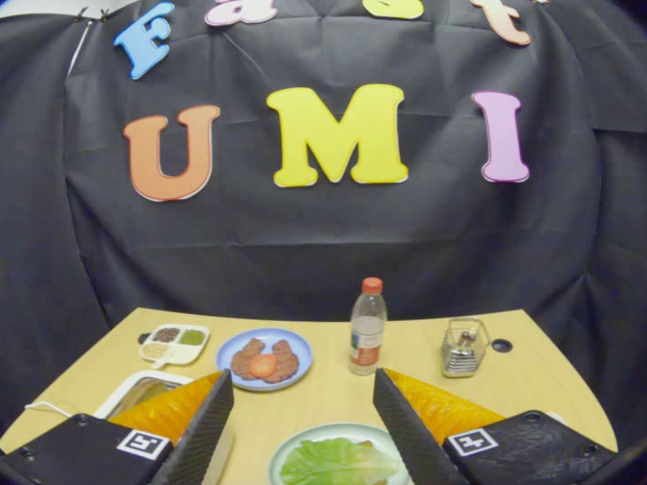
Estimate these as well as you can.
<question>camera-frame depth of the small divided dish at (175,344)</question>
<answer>around 0.591 metres</answer>
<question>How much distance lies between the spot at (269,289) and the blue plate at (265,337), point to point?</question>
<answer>around 0.231 metres</answer>
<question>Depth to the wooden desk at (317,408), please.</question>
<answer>around 0.435 metres</answer>
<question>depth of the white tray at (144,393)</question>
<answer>around 0.285 metres</answer>
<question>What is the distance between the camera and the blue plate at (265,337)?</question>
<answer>around 0.639 metres</answer>
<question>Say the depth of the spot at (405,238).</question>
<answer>around 0.794 metres</answer>
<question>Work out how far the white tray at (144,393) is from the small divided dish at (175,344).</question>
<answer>around 0.330 metres</answer>
